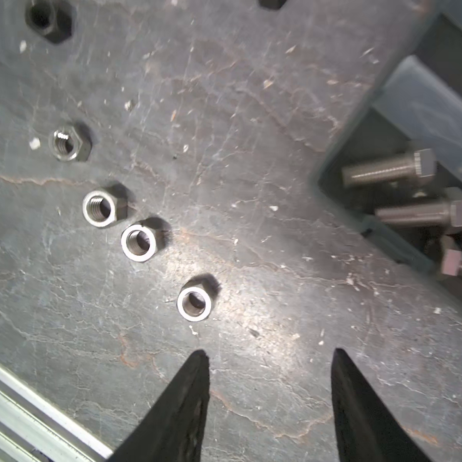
Would a small rightward step of the gripper, as seen by the wrist camera, shrink its side-to-side gap to the black nut at (49, 15)?
=> No
Between saying the black nut at (49, 15) is on the photo's right and saying it is on the photo's left, which is accurate, the first or the second?
=> The second
If the goal is to get the shiny silver nut at (69, 141) farther from the photo's vertical midline, should I tap its left or right side?
=> Right
Would an arrow drawn from the gripper pointing away from the shiny silver nut at (69, 141) aim to the right or left?
=> Right
